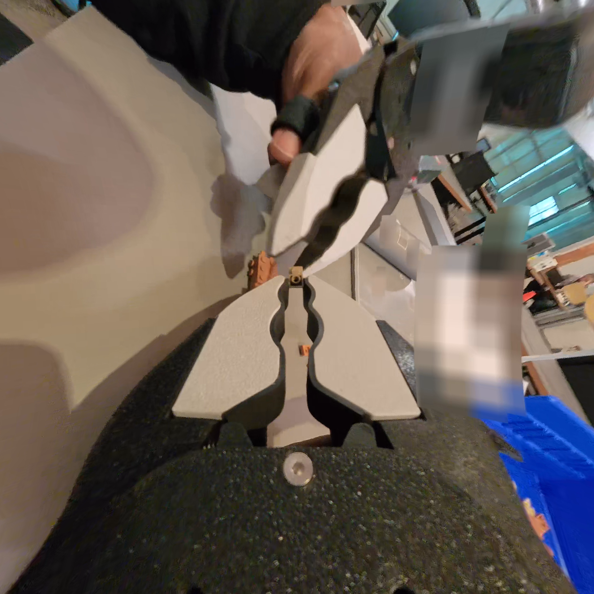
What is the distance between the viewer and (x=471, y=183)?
2.956 metres

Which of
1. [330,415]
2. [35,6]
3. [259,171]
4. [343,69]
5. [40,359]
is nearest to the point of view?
[330,415]

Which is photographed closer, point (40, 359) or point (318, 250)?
point (40, 359)

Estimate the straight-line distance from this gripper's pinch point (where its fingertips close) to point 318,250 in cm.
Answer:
2.8

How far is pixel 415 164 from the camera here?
18.4 cm

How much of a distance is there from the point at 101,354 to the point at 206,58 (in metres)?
0.245

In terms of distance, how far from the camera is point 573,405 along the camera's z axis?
4.827ft

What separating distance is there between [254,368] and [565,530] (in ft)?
1.631

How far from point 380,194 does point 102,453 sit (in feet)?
0.622

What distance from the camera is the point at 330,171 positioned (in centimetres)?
13.7

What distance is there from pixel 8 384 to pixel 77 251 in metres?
0.063

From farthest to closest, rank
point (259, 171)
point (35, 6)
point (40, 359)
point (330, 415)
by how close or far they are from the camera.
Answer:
point (35, 6) → point (259, 171) → point (40, 359) → point (330, 415)

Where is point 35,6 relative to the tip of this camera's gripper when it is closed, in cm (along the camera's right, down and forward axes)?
(-111.9, -123.6, 92.4)

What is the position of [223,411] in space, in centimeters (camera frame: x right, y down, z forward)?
(-1.9, 2.9, 6.4)

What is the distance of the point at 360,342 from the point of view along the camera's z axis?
8.6 cm

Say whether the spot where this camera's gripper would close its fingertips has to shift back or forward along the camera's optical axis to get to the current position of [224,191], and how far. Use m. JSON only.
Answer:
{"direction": "forward", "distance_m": 0.062}

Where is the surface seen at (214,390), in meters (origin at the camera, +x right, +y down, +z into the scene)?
(-0.023, 0.026, 0.068)

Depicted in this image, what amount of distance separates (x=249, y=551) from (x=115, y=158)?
8.02 inches

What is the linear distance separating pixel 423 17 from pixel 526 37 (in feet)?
18.738

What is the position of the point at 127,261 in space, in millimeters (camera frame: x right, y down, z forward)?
(-93, -20, 137)

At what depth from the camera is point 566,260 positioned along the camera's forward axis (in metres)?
4.926

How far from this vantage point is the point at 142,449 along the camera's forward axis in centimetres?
5.6

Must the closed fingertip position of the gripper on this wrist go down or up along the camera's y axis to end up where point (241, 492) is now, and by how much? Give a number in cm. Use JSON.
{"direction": "down", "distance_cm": 4.6}

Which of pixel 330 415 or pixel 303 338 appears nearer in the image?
pixel 330 415

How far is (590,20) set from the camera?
96 mm

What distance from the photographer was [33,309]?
0.106 metres
